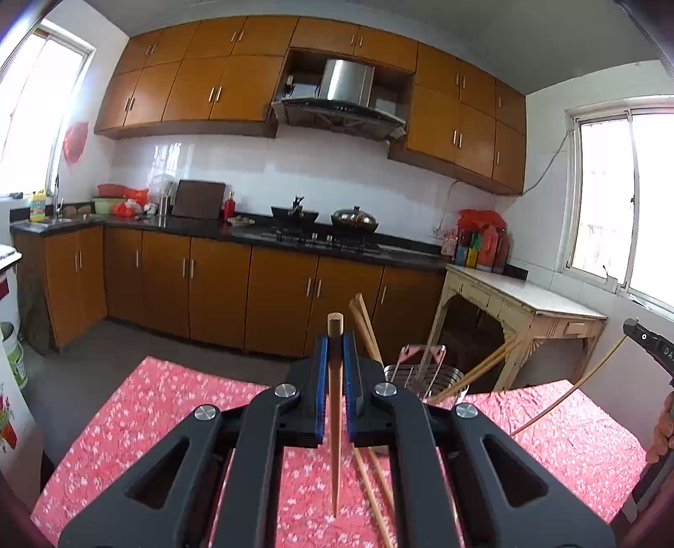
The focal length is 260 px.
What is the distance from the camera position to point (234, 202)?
1.75 metres

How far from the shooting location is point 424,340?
1.61 meters

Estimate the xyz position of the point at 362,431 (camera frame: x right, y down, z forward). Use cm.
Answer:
(0.7, 4.4, 6.3)

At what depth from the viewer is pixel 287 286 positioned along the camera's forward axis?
4.671 feet

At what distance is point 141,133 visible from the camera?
145.6 centimetres

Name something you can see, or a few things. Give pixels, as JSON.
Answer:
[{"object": "wire holder", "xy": [425, 373]}]

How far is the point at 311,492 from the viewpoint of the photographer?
24.7 cm

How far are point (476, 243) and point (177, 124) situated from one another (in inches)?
95.12

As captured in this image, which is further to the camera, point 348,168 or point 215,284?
point 348,168

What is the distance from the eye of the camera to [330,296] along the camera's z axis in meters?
1.47

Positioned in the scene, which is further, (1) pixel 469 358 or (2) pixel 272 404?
(1) pixel 469 358

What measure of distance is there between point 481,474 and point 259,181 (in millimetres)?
1989

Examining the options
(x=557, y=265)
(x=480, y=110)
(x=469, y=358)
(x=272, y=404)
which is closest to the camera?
(x=272, y=404)

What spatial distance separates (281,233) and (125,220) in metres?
1.11

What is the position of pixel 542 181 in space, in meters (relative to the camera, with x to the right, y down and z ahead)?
(1.566, -0.708, 1.423)

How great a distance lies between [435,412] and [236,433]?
0.200 feet

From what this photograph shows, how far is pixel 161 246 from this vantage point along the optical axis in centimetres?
128.0

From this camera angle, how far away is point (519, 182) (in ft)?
5.33
